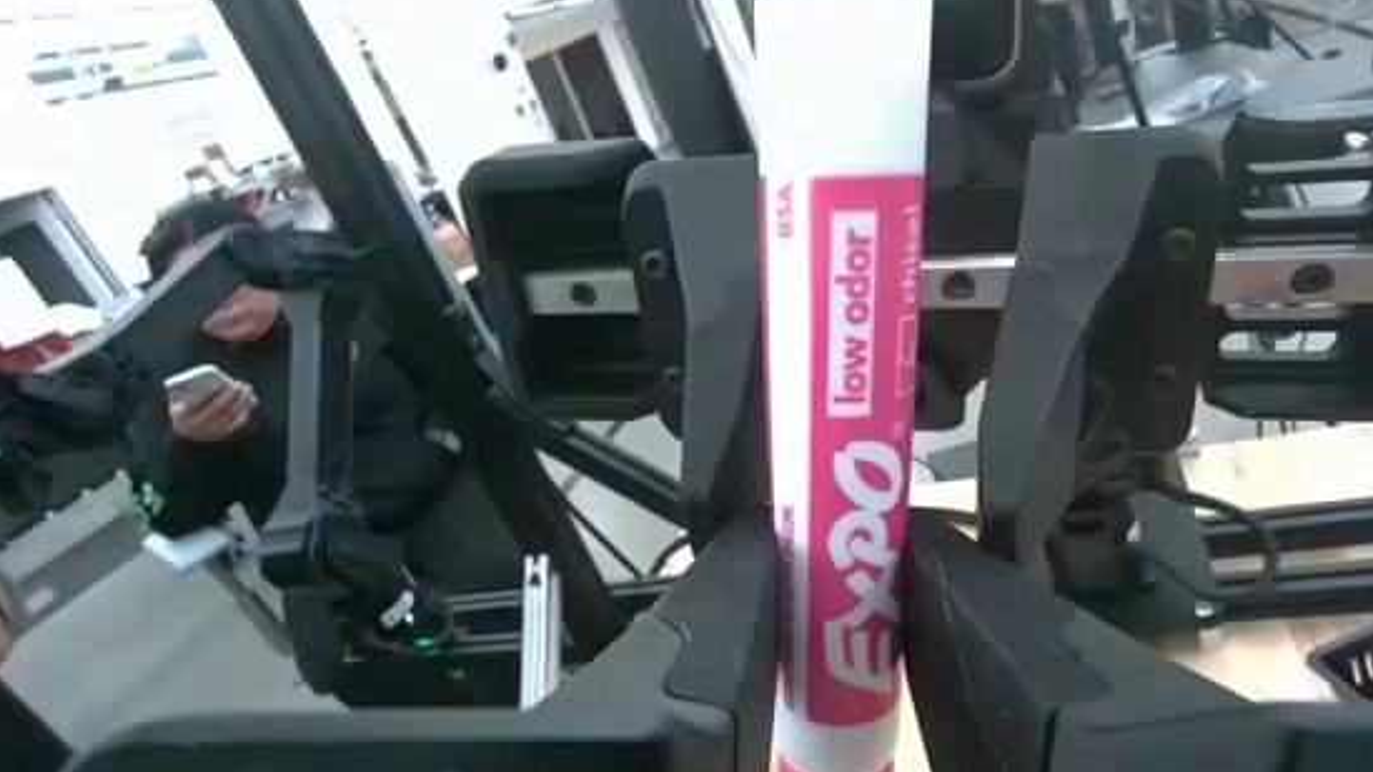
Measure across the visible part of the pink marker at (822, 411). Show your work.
Actual size ≈ 1.6 cm
Endpoints: (767, 411), (913, 411)
Size in the image = 913 - 767 = 146 px
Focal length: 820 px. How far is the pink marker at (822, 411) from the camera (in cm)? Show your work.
Depth = focal length × actual size / size in the image = 820 × 1.6 / 146 = 9.0 cm
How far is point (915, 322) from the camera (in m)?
0.088
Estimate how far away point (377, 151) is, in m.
0.474
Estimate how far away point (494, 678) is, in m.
0.671
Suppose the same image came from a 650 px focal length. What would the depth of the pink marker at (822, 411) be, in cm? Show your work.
Depth = focal length × actual size / size in the image = 650 × 1.6 / 146 = 7.1 cm
